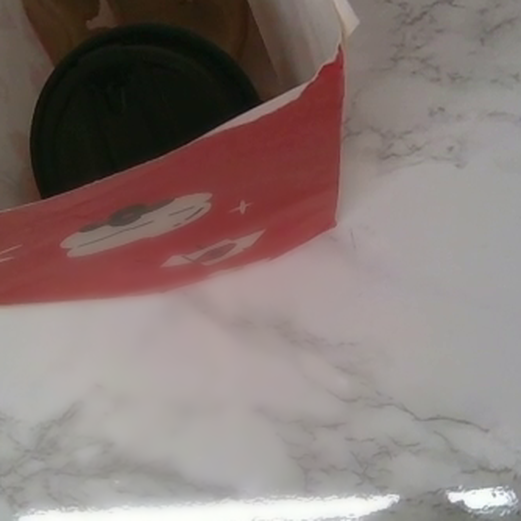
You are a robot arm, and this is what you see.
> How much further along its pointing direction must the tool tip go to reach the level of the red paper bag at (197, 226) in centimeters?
9 cm from the fingertips.
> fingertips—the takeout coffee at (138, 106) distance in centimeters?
Roughly 15 cm.
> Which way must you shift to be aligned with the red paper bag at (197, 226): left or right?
My answer: left.
